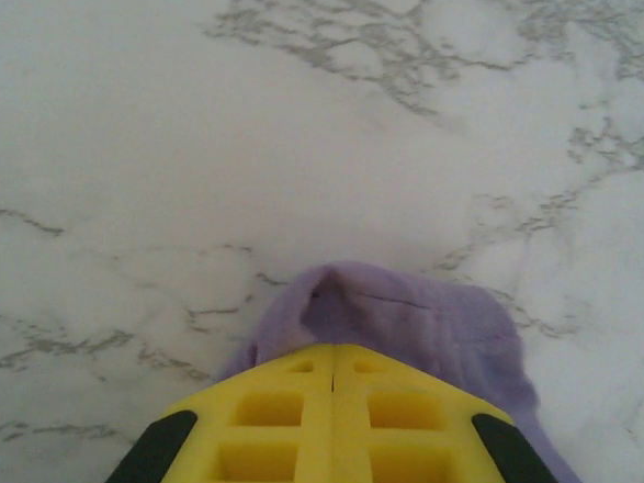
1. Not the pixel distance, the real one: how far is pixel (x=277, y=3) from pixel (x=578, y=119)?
11 cm
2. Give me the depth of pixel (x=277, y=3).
9 cm
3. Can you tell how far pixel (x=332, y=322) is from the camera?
10 cm
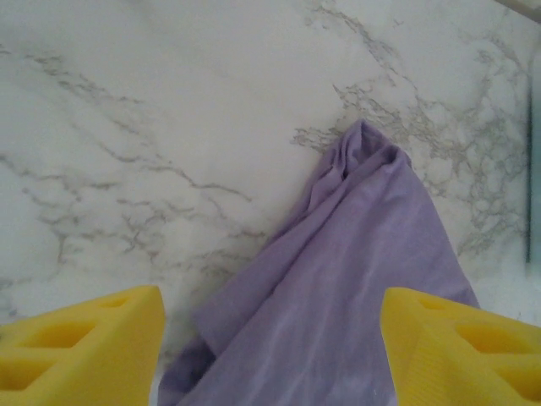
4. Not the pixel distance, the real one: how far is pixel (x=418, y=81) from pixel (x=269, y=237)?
20 cm
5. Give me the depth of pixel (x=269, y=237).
20 cm
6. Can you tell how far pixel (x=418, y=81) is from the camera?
28 cm
